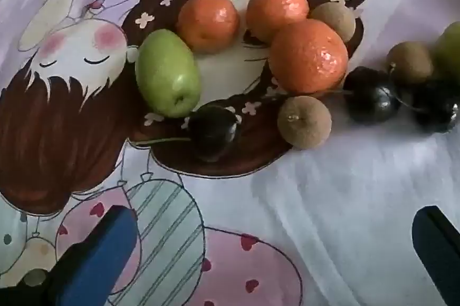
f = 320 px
From where the picture was taken, the green fruit at (164,69) is about 16.5 centimeters away.
The distance separating the green fruit at (164,69) and the small brown fruit at (305,123) is roughly 8.0 centimeters.
Side to side, the width of the green fruit at (164,69) is about 3.5 centimeters.
The small brown fruit at (305,123) measures 2.6 centimeters across.
